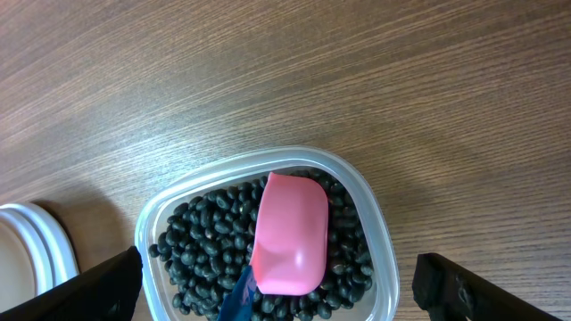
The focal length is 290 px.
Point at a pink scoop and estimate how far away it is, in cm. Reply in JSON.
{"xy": [288, 259], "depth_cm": 15.6}
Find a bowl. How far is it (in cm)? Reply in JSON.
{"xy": [251, 165], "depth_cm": 16.9}
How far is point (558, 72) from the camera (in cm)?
17.3
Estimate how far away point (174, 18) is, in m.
0.269
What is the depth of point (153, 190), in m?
0.285
